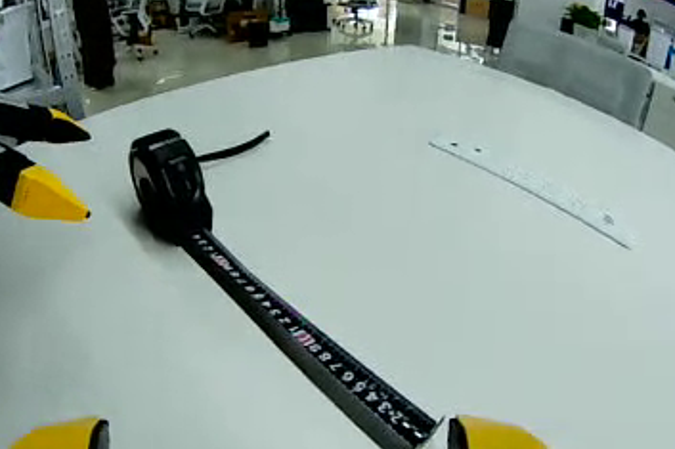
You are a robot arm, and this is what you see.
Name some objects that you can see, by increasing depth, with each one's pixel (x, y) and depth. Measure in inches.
- white ruler: [599, 218], 14.5 in
- green potted plant: [576, 14], 92.6 in

